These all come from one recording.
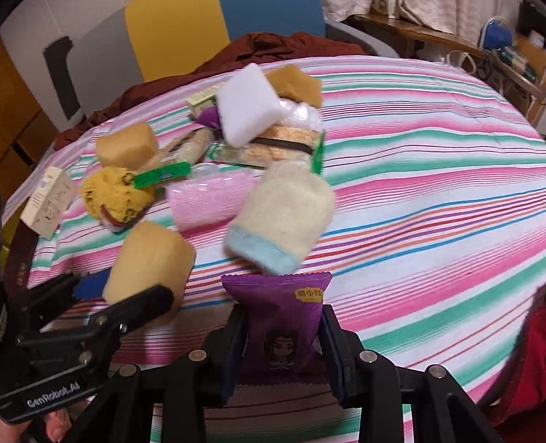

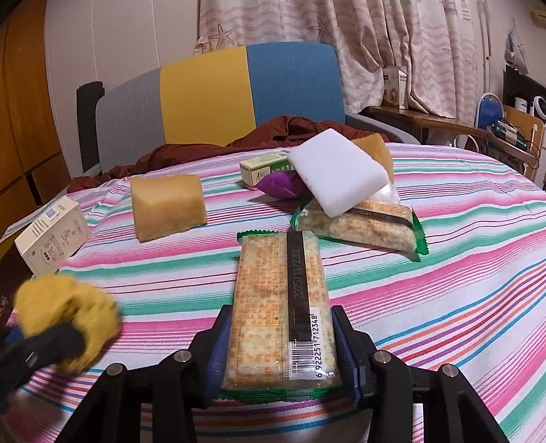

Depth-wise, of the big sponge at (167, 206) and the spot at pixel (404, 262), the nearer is the spot at pixel (404, 262).
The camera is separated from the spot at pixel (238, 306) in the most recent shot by 11 cm.
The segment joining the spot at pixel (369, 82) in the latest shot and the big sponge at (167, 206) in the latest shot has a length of 118 cm.
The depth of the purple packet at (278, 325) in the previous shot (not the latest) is 10 cm.
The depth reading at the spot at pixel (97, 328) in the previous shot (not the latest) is 8 cm.
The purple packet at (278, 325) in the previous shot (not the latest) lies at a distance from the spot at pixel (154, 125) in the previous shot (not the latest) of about 35 cm.
